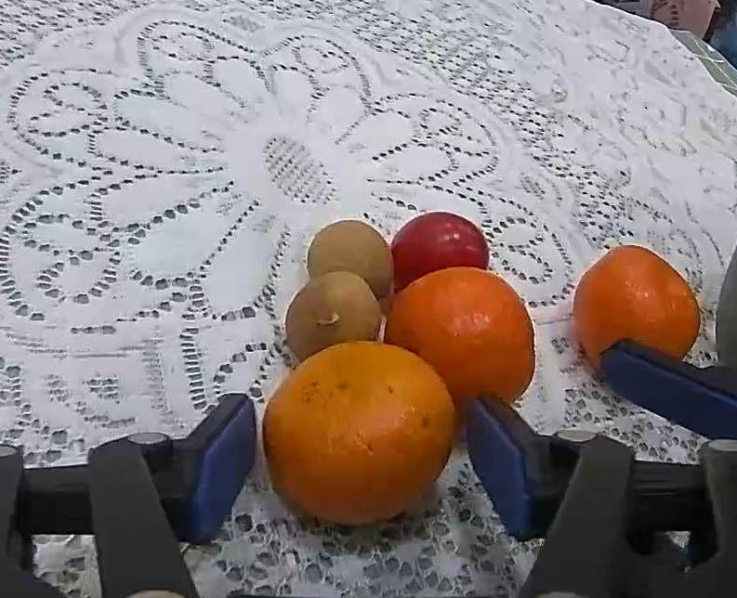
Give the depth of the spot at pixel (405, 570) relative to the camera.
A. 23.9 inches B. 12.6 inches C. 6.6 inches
C. 6.6 inches

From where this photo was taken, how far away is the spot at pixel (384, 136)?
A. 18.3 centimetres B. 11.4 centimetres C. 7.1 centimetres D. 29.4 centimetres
D. 29.4 centimetres

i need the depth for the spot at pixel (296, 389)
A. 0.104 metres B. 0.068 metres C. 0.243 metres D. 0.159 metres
D. 0.159 metres

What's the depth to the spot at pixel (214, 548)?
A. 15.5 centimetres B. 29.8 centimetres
A. 15.5 centimetres

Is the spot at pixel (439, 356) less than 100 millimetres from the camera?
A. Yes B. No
B. No

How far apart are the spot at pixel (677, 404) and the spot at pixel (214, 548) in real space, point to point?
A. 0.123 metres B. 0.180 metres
A. 0.123 metres

